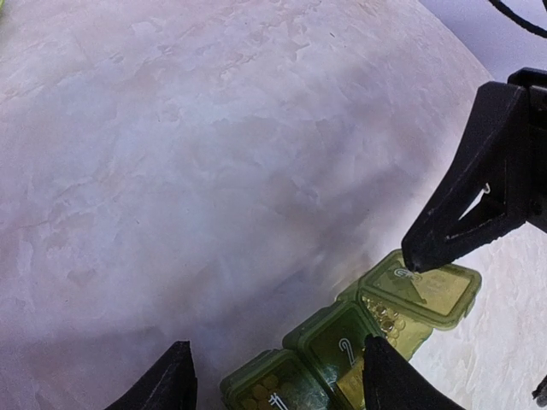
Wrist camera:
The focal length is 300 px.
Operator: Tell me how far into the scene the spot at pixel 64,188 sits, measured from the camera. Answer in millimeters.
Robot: roughly 105 millimeters
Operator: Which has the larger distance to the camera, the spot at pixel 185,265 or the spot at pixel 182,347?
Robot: the spot at pixel 185,265
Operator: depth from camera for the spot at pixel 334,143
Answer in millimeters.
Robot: roughly 160 millimeters
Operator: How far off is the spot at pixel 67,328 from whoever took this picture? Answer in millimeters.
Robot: roughly 87 millimeters
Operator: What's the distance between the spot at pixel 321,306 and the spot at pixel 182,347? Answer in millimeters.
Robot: roughly 61 millimeters
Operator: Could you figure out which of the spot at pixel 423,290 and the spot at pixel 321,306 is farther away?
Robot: the spot at pixel 321,306
